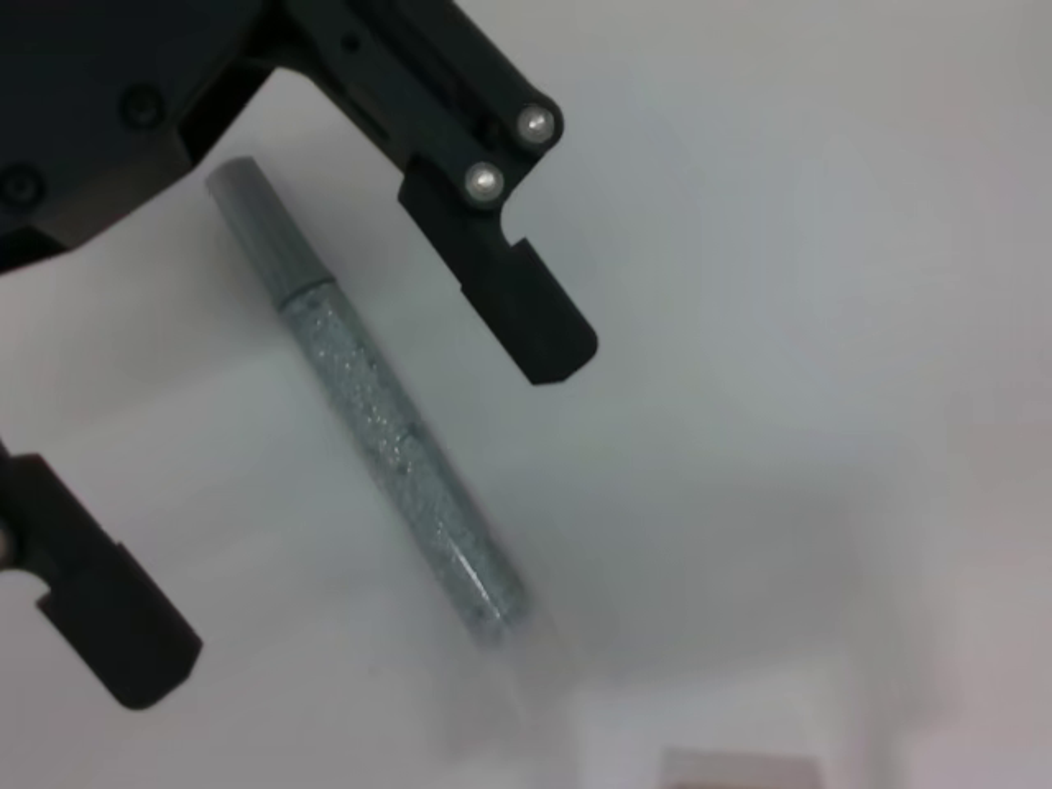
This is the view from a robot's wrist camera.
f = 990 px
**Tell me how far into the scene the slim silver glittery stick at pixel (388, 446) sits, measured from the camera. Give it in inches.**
I'd say 8 inches.

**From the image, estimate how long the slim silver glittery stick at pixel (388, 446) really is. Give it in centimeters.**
11 centimeters.

